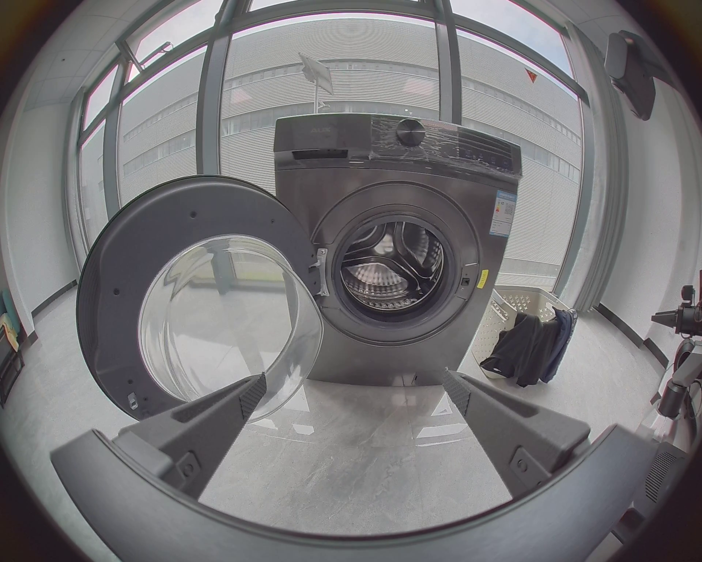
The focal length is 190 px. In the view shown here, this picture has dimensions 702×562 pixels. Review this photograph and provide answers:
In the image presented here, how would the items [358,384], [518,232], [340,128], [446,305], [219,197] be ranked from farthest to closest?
1. [518,232]
2. [358,384]
3. [446,305]
4. [340,128]
5. [219,197]

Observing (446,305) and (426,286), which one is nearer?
(446,305)

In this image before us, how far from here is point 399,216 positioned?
1.331 feet

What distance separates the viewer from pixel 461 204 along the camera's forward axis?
1.232ft

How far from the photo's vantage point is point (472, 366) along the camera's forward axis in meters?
0.735

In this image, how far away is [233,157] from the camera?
0.993 meters

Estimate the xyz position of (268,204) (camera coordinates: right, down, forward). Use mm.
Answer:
(-131, -122, 280)

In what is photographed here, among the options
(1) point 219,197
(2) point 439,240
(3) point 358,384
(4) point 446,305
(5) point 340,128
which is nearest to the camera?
(1) point 219,197

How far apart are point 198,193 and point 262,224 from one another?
4.34 inches

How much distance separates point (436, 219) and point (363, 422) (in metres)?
0.649

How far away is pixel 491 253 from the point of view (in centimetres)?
41.7

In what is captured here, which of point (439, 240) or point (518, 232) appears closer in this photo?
point (439, 240)

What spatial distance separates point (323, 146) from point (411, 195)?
0.695ft

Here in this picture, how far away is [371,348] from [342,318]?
139 millimetres

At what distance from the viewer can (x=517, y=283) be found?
130.9 centimetres

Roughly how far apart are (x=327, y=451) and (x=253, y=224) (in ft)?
2.075

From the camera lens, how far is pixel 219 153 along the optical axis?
97.2 centimetres

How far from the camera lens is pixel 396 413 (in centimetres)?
57.2

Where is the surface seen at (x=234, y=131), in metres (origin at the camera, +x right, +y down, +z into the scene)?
(-0.752, -0.969, 0.916)

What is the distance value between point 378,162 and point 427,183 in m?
0.114

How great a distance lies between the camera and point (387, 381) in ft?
2.120

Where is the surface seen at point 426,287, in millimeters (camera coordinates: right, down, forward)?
(239, 23, 577)
